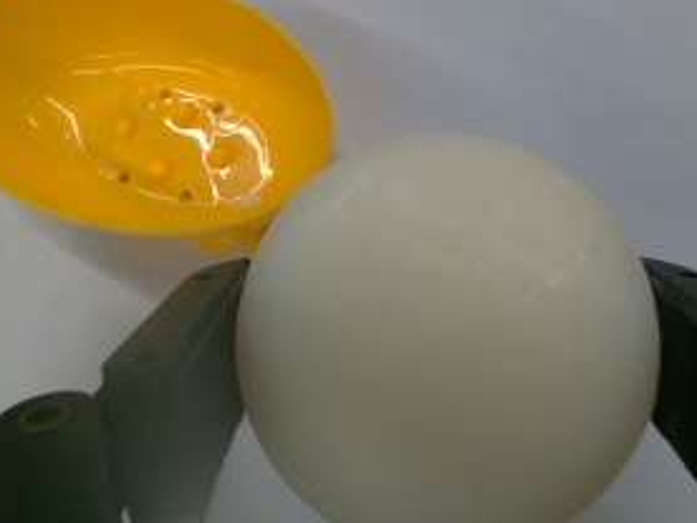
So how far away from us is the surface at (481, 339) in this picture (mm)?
72
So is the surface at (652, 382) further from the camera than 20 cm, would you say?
No
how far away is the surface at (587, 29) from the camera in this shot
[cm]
19
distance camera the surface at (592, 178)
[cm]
18
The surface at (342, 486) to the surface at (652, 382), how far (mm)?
48
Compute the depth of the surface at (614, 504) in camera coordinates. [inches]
6
